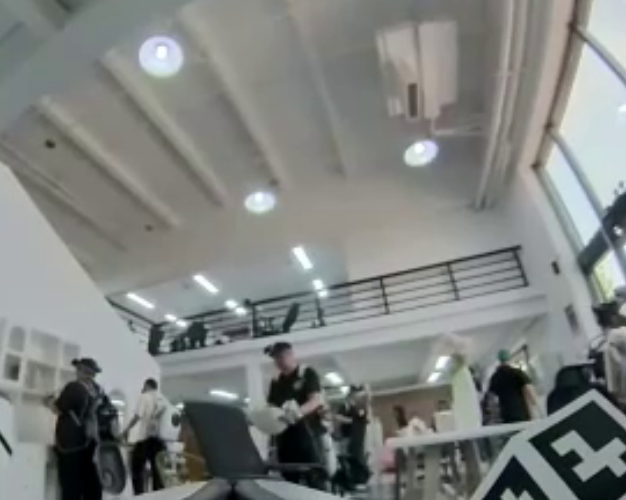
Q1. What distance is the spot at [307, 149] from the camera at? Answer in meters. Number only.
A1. 6.27

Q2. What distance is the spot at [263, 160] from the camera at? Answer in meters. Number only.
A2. 6.34

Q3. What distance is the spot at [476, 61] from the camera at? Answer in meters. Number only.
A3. 4.85

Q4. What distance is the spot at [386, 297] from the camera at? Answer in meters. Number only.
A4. 6.40

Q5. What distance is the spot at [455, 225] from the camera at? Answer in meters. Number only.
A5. 6.75

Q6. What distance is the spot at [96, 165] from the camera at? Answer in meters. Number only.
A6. 5.19

